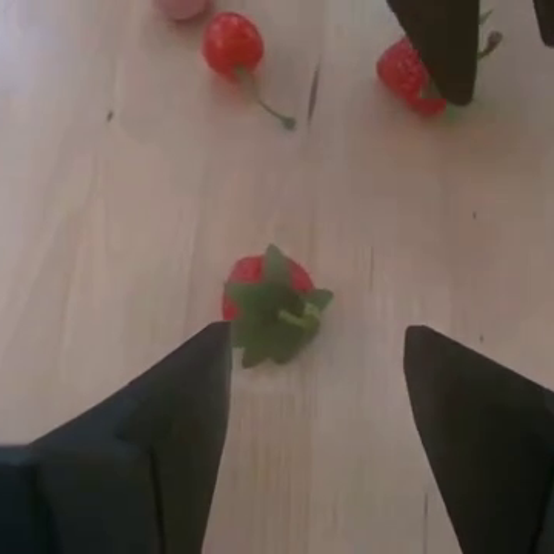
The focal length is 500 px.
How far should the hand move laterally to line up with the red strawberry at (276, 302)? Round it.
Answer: Just about 1 centimeter to the left.
